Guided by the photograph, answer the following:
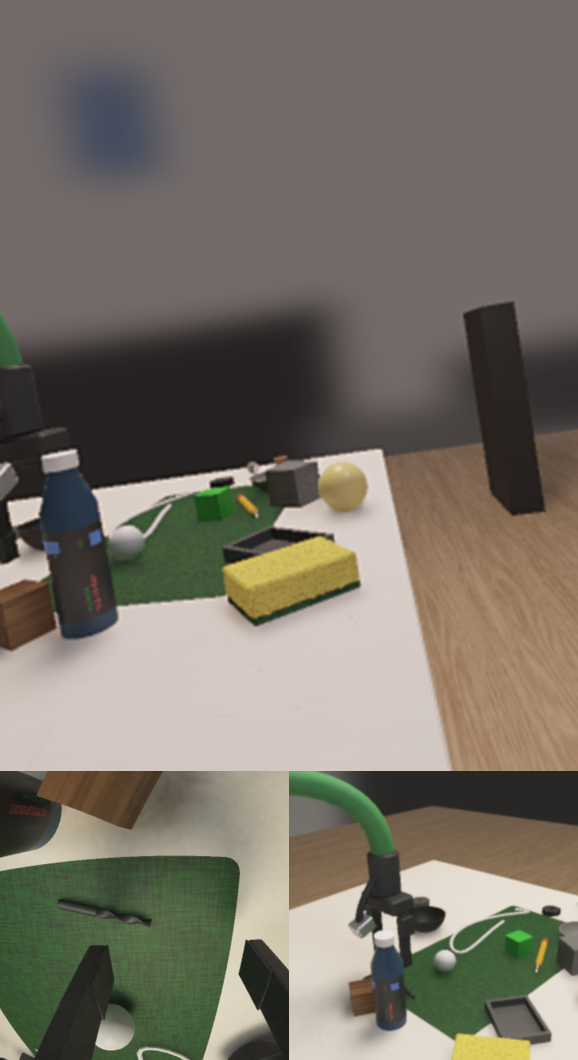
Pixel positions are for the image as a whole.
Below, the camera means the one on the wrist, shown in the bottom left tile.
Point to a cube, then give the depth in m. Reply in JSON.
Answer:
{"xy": [101, 793], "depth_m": 0.072}

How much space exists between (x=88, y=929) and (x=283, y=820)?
0.162m

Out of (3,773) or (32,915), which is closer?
(3,773)

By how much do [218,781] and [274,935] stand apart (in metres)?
0.123

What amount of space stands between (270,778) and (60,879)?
0.531 feet

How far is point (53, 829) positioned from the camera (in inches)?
4.54

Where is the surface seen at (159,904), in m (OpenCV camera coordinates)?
(0.010, -0.008, 0.134)

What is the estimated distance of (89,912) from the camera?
0.132 metres

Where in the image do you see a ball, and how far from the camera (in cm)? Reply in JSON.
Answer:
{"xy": [116, 1028], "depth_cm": 13.9}

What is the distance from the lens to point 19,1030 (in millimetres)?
217

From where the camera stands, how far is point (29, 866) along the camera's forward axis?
129 millimetres

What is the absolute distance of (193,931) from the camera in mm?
140

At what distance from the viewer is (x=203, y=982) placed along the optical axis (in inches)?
6.21

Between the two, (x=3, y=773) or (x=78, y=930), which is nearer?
(x=3, y=773)

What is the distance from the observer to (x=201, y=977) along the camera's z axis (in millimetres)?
156

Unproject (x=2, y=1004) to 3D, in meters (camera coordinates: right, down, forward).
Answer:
(-0.185, 0.112, 0.196)

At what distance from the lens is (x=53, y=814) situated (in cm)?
10.5

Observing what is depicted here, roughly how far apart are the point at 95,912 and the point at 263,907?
0.120 m
